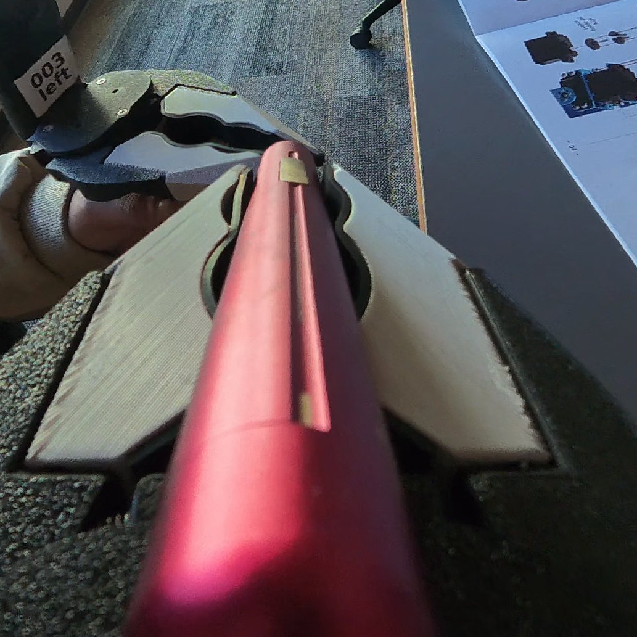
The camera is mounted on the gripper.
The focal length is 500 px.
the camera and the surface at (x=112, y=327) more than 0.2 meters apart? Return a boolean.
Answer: false
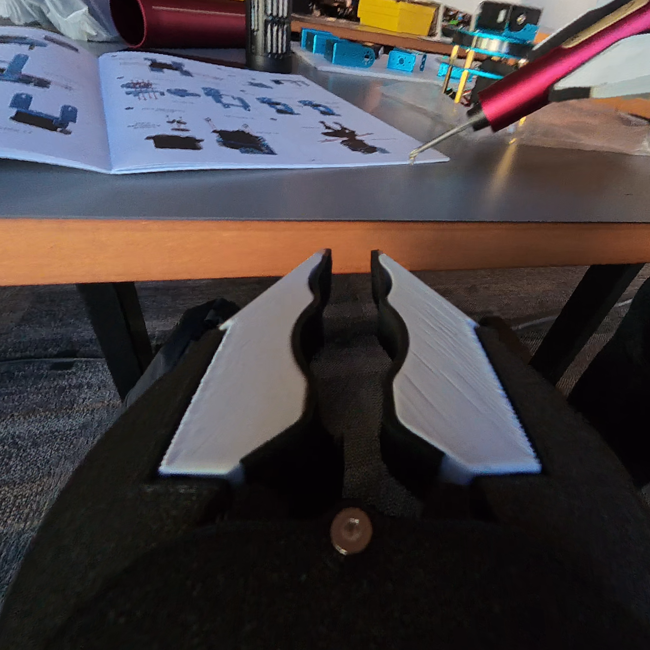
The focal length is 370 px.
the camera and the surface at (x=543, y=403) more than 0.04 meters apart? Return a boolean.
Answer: true
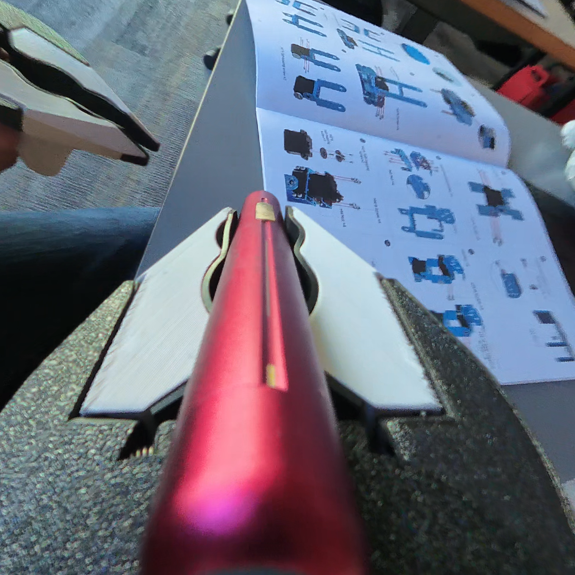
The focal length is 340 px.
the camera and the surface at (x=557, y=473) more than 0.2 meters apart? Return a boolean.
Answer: true
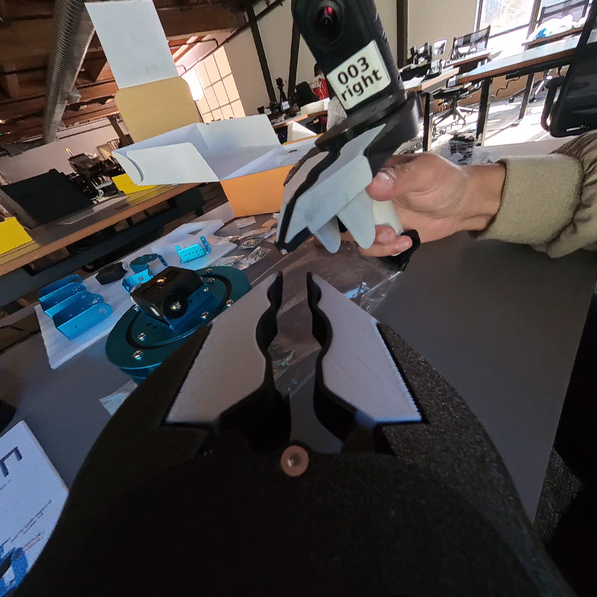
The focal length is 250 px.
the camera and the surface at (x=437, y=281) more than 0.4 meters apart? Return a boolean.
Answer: false
